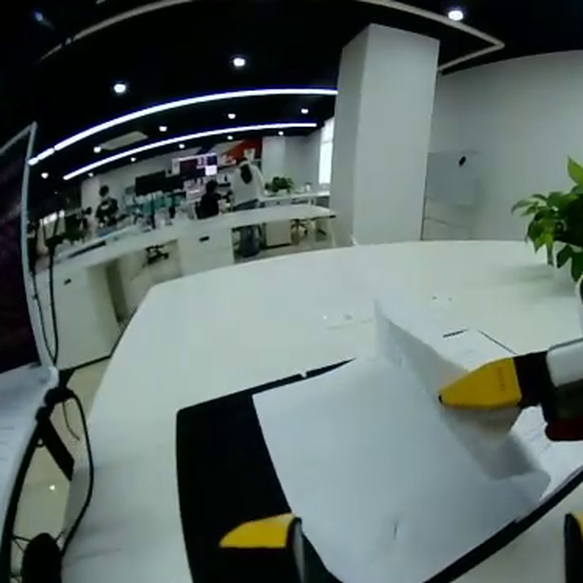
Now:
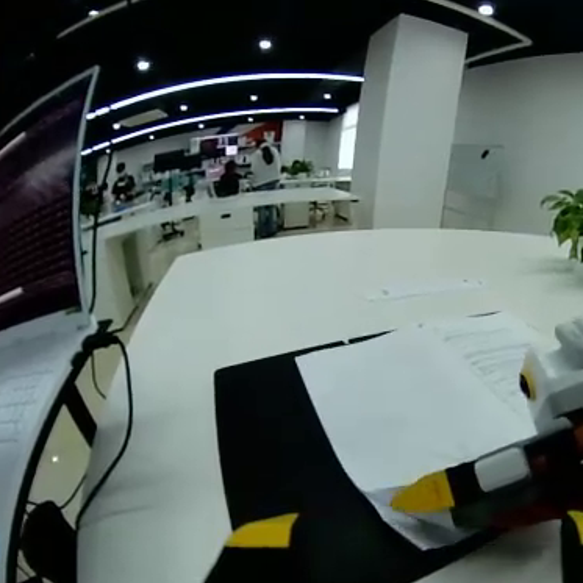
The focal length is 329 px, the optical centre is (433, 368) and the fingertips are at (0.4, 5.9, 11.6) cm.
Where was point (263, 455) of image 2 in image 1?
[219, 499]
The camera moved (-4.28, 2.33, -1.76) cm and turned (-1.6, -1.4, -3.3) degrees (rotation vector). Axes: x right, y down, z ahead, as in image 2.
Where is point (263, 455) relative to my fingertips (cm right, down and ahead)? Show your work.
Match in image 1: (219, 499)
Lens distortion: too large to triangulate
Depth ≈ 26.6 cm
Right of the camera ≈ -15.7 cm
Down from the camera ≈ 8.0 cm
From the fingertips = (right, down, depth) - fingertips = (-15.7, 8.0, 26.6) - (0.4, 5.9, 11.6) = (-16.1, 2.1, 15.0) cm
Would the fingertips close on that exact spot? no
